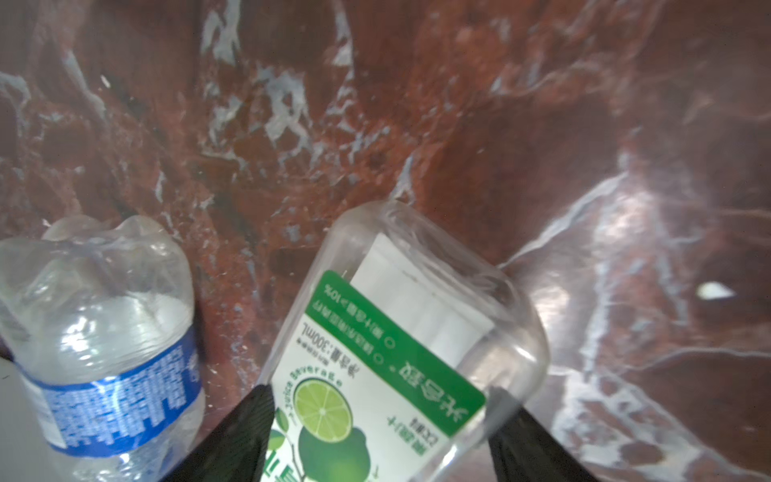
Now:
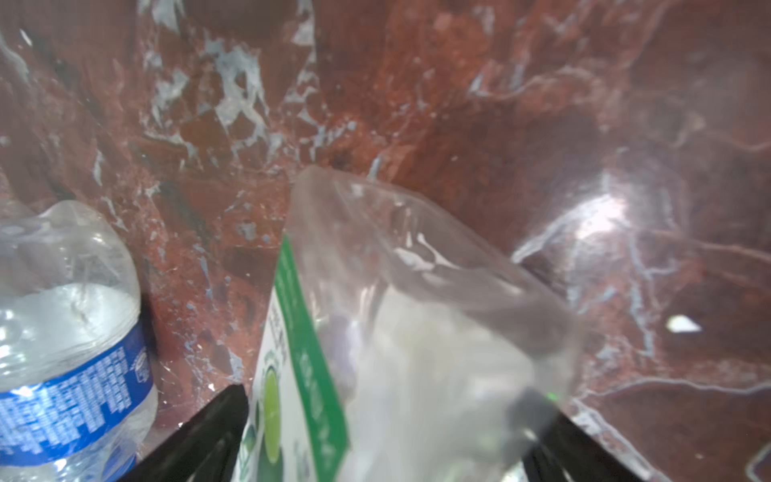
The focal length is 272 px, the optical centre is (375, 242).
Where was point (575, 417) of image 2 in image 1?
[614, 395]
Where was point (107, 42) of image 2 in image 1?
[174, 78]
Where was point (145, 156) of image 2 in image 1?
[202, 173]
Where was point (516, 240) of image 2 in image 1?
[543, 221]
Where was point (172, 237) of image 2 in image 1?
[222, 244]
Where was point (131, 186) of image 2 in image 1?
[188, 201]
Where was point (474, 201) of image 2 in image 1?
[501, 188]
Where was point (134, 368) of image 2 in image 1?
[189, 367]
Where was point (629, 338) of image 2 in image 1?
[661, 309]
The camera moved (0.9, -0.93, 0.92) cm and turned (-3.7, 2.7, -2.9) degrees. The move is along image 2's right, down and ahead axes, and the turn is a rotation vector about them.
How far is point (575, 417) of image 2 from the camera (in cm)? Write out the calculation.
Same point in image 1: (614, 395)
Lens distortion: small, but non-square pixels can throw off triangulation
Estimated depth ≈ 10.0 cm
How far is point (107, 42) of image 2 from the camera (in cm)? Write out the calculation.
Same point in image 1: (174, 78)
Lens distortion: small, but non-square pixels can throw off triangulation
Estimated depth ≈ 9.7 cm
